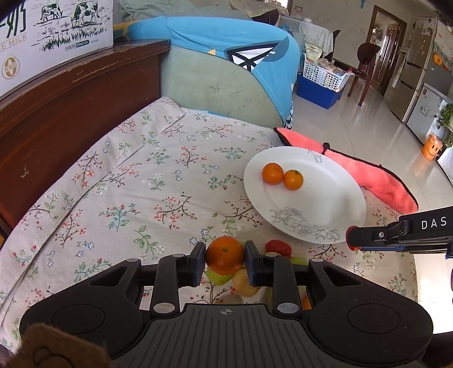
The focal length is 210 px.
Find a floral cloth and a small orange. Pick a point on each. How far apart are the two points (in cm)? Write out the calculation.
Floral cloth: pixel (159, 185), depth ~ 29.1 cm
Small orange: pixel (272, 171), depth ~ 30.1 cm
Difference across the image ~ 16.3 cm
Depth difference = 30.1 - 29.1 = 1.0 cm
Distance = sqrt(difference across the image**2 + depth difference**2) = sqrt(16.3**2 + 1.0**2) = 16.3 cm
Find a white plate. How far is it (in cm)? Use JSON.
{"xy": [318, 212], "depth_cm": 28.8}
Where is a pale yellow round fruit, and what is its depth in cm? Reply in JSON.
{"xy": [241, 284], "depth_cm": 19.0}
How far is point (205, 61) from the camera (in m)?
0.400
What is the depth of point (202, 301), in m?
0.193
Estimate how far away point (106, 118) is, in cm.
31.1
